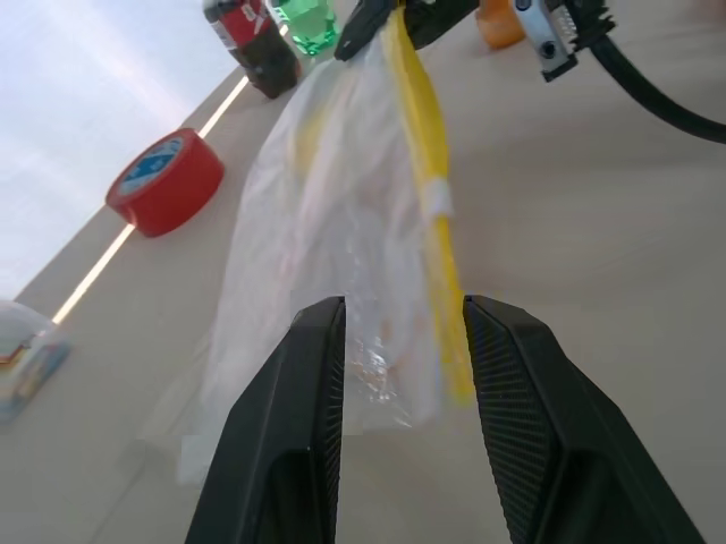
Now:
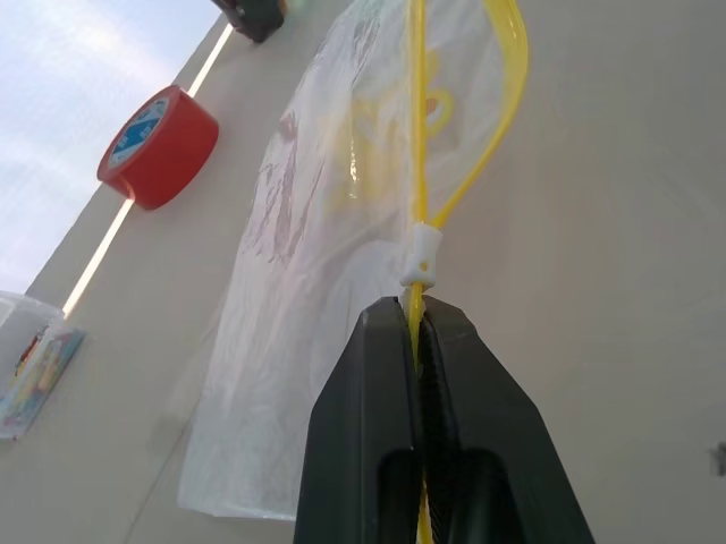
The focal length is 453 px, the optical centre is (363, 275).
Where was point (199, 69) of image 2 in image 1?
[210, 114]
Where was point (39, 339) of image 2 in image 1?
[24, 347]
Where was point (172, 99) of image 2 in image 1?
[187, 140]
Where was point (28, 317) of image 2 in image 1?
[15, 324]
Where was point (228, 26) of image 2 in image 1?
[244, 79]
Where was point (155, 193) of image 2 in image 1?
[157, 222]
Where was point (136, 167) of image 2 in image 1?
[144, 197]
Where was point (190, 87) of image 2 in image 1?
[200, 130]
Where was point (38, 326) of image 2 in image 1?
[24, 334]
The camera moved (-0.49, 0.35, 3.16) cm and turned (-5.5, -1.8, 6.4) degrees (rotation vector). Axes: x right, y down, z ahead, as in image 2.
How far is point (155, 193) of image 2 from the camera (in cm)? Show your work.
Match in image 1: (157, 222)
Lens distortion: small
Corrected for the turn = (157, 222) rotated by (5.5, 1.8, -6.4) degrees = (164, 201)
Shift in x = 164 - 155 = 9 px, too small to triangulate
Depth by eye ~ 40.7 cm
